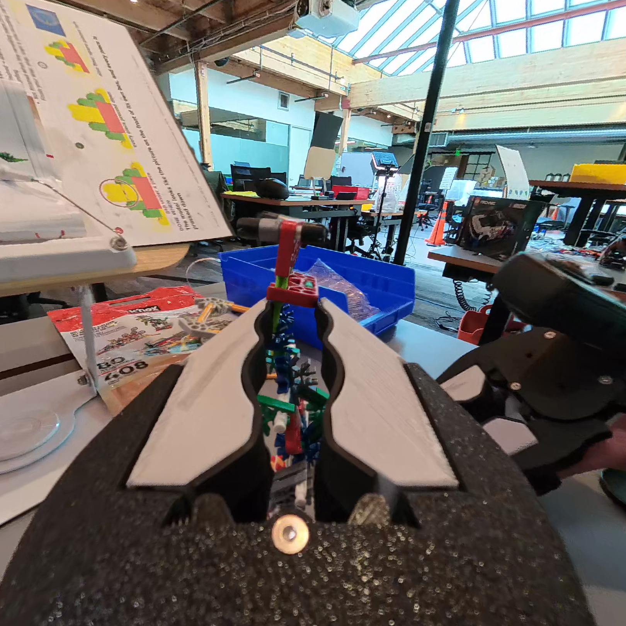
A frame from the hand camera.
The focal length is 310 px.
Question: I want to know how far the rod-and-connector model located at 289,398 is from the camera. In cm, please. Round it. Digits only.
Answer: 17

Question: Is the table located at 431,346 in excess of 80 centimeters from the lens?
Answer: No

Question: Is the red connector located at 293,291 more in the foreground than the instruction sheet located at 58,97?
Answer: Yes

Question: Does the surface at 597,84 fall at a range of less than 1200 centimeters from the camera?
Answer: Yes

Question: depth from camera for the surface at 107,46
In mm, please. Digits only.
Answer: 338

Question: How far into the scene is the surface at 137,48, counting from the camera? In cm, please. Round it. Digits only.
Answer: 36

